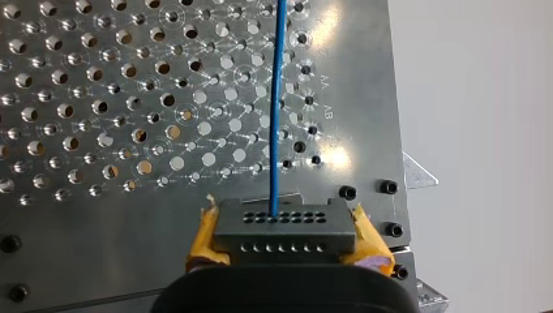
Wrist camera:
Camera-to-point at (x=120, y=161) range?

24.3 cm

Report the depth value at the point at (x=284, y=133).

26.0 cm

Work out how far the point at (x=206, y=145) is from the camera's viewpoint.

25.1 cm

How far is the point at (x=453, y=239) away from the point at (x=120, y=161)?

25.9 cm

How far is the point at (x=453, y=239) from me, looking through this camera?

32.0 cm

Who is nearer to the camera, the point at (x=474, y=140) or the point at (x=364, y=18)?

the point at (x=364, y=18)

